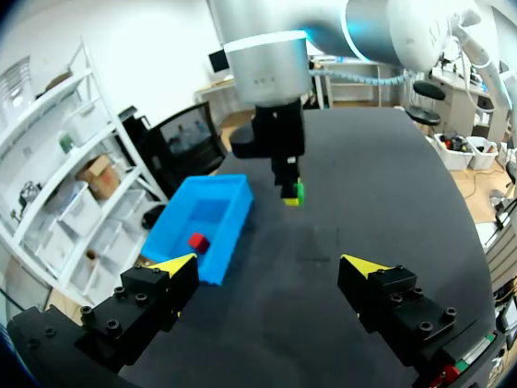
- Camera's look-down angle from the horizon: 41 deg
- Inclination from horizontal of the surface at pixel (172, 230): 84 deg
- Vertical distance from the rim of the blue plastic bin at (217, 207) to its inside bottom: 6.7 cm
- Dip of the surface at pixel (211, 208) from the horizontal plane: 2 deg
